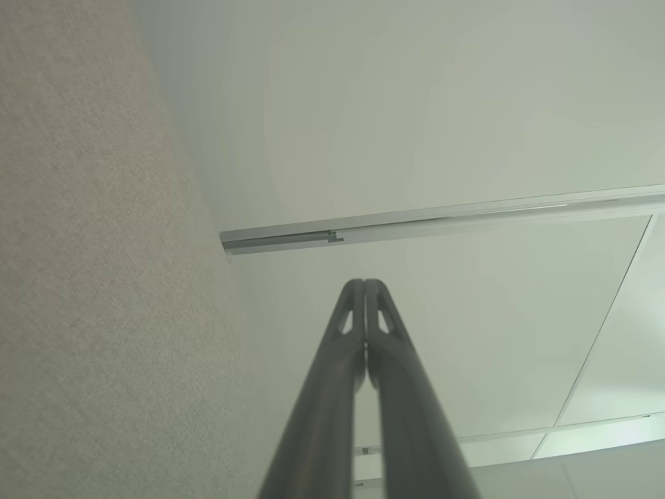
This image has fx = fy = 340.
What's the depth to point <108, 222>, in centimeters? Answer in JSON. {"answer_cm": 22.8}
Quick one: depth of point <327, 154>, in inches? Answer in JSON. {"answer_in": 25.6}
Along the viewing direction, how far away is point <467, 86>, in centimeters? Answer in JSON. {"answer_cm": 57.5}
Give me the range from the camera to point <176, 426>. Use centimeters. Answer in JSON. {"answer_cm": 26.4}
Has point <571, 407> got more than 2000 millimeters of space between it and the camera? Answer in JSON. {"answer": false}
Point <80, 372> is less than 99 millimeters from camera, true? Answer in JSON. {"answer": false}
